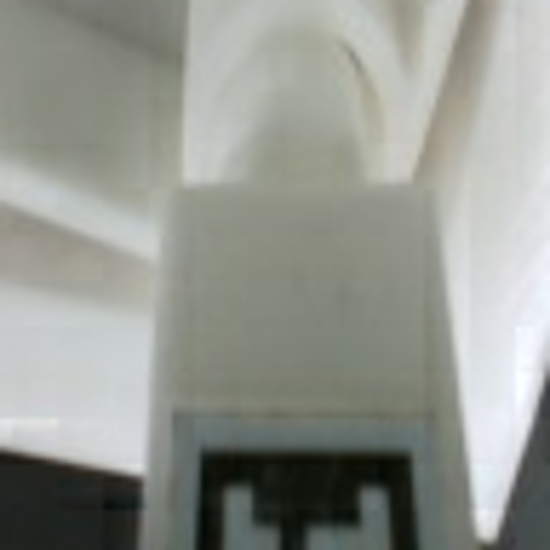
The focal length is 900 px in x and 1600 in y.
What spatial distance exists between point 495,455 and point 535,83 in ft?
0.135

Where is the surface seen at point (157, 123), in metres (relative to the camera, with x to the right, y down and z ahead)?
(-0.019, -0.014, 0.149)

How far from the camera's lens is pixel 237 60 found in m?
0.105

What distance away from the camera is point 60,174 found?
13.9 cm

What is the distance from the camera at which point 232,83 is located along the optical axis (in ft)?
0.345

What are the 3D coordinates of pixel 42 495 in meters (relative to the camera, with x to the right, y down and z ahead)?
(-0.051, 0.027, 0.196)

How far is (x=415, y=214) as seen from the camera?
0.298 feet

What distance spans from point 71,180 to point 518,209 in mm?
67

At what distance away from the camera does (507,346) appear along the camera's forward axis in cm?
14.2

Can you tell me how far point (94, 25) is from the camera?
15.2cm

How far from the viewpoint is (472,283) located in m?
0.139

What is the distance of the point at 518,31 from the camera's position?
0.401ft

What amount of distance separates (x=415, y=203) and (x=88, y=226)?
0.067 m

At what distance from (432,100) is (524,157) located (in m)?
0.014

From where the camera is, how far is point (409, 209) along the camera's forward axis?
0.091m

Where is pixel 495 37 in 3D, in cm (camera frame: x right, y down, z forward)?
(3.0, -1.8, 12.3)
